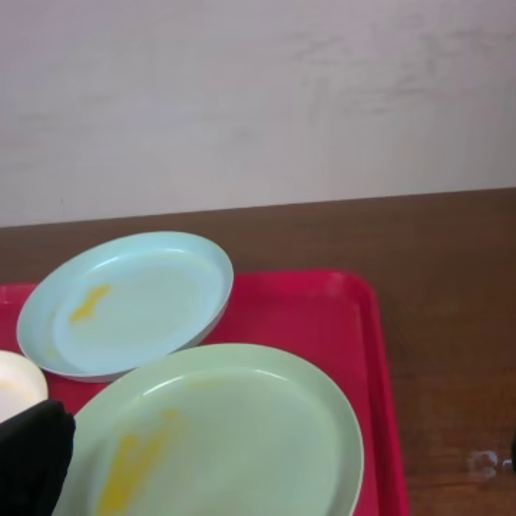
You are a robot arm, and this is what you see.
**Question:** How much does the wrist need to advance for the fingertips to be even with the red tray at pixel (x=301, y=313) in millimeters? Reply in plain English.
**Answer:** Depth-wise, along the approach, the red tray at pixel (x=301, y=313) lies in front of the fingers by 281mm.

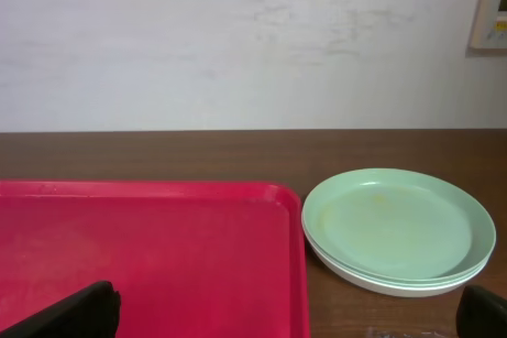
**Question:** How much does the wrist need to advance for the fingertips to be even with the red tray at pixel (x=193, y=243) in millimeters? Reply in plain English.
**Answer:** Depth-wise, along the approach, the red tray at pixel (x=193, y=243) lies in front of the fingers by 228mm.

